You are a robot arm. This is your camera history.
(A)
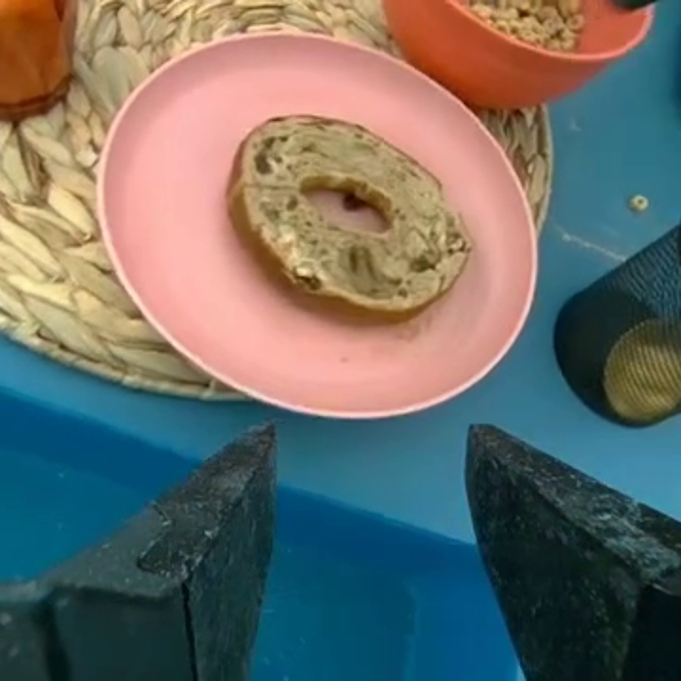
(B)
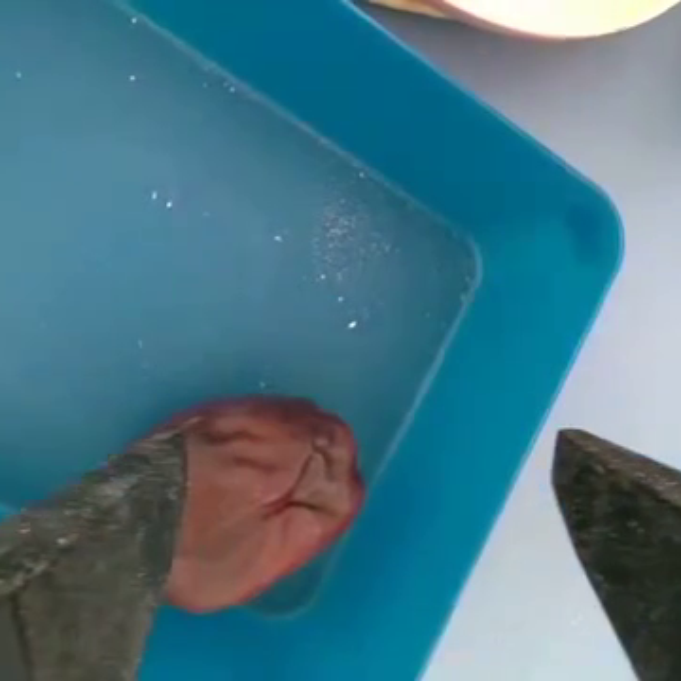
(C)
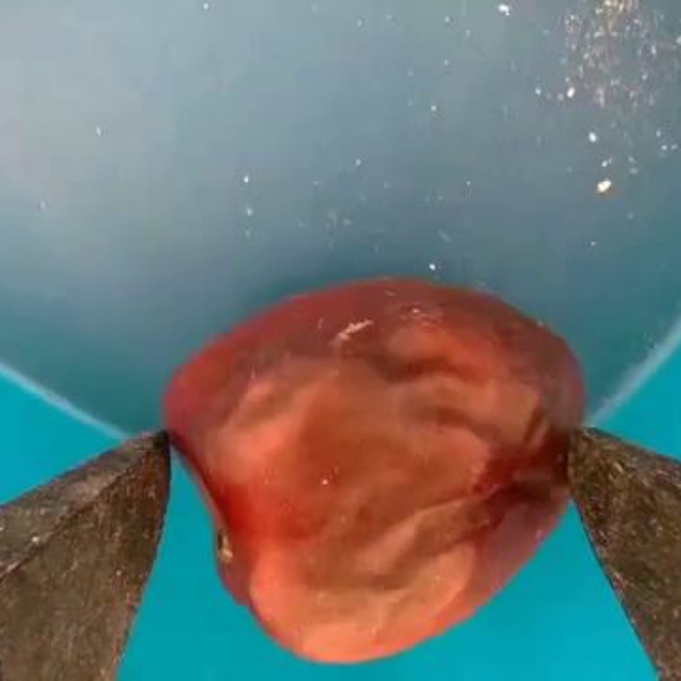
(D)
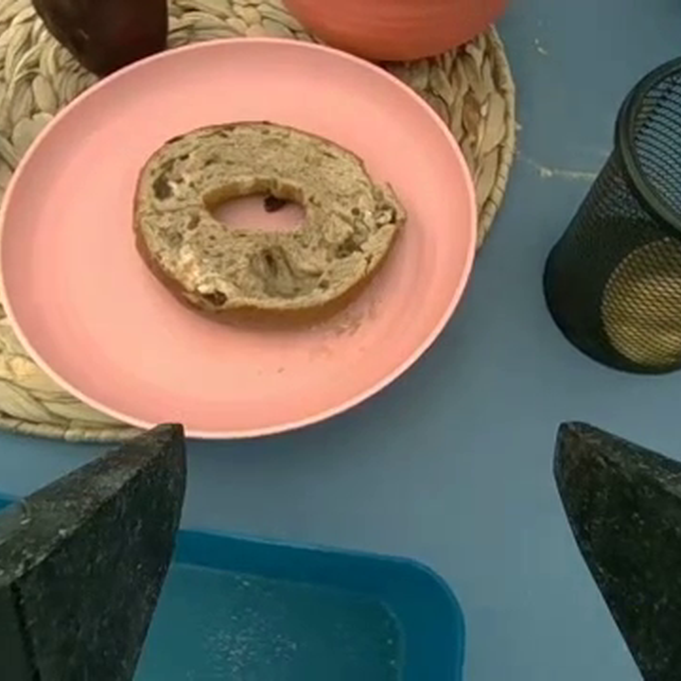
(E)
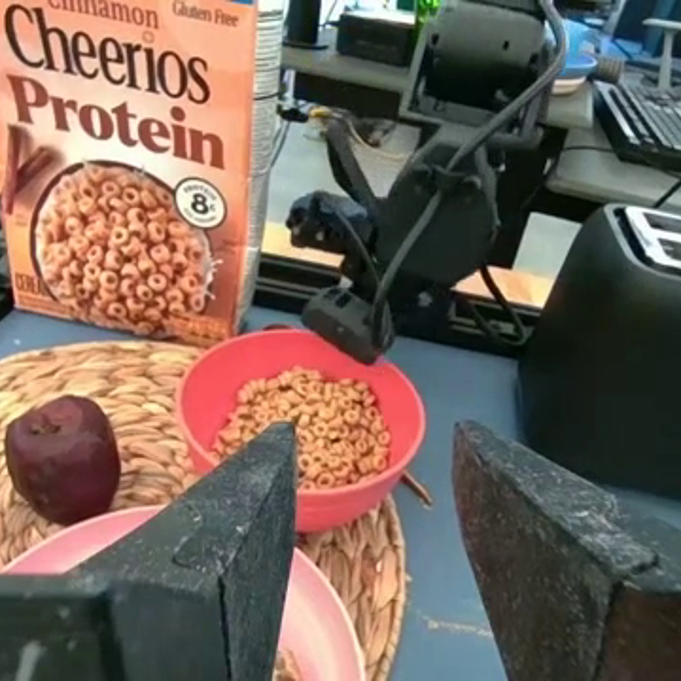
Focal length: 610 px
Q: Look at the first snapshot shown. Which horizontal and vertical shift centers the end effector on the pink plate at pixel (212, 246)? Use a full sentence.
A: Before approaching the pink plate at pixel (212, 246), the arm must first move 6.2 cm left and 0.4 cm up.
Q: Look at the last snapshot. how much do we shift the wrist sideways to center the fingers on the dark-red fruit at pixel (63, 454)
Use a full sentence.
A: The side-to-side move that centers the gripper on the dark-red fruit at pixel (63, 454) is 15.2 cm left.
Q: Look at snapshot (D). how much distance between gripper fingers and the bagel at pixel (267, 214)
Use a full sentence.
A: From the fingertips, the distance to the bagel at pixel (267, 214) comes to 19.1 cm.
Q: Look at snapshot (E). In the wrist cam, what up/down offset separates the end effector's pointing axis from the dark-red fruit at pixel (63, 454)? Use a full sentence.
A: Seen from the wrist camera, the dark-red fruit at pixel (63, 454) sits off the gripper axis vertically, at 11.0 cm down.
